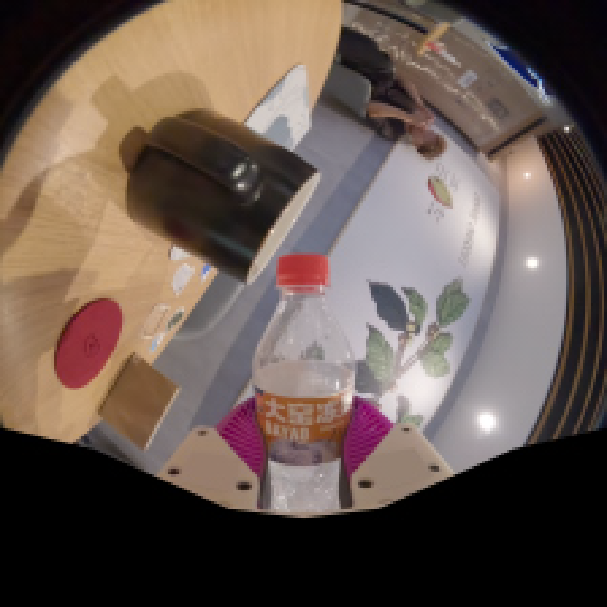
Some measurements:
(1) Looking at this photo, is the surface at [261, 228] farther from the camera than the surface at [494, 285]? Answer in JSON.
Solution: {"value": false}
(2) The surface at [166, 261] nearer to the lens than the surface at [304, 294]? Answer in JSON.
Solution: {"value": false}
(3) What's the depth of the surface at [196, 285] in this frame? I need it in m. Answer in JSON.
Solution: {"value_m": 0.426}
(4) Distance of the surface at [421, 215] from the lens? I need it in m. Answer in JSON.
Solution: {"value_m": 1.311}
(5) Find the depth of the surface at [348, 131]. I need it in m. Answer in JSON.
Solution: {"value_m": 1.264}
